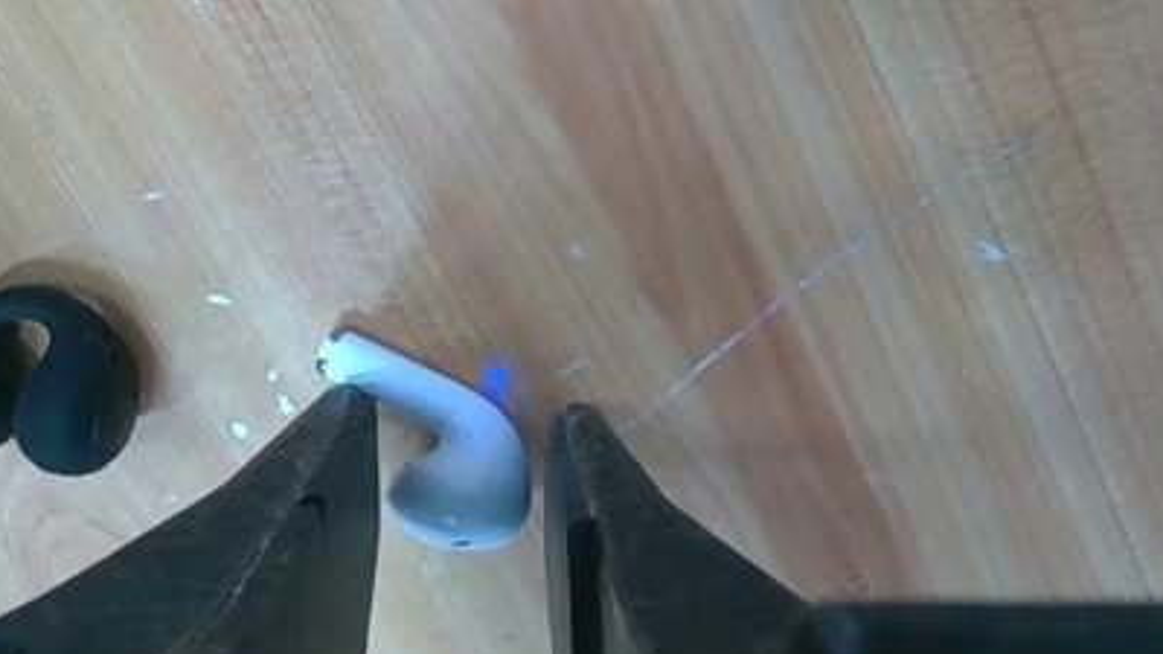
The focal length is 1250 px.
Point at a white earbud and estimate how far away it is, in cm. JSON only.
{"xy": [455, 495], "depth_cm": 15.4}
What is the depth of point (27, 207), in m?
0.154
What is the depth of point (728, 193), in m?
0.136
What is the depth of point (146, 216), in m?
0.151
